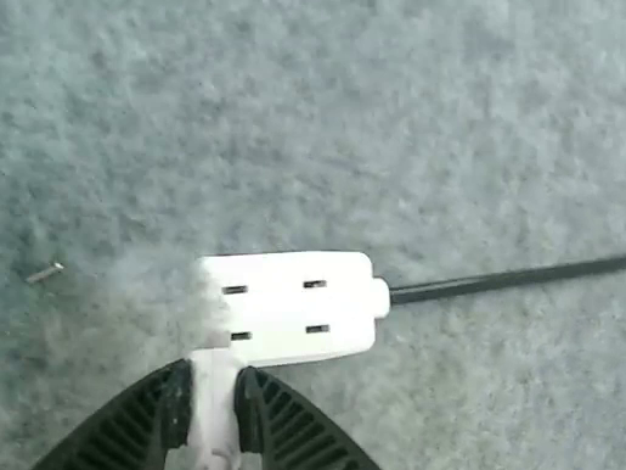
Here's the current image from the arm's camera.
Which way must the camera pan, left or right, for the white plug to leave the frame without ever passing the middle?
Right
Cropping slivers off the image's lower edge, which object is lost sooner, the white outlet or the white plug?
The white plug
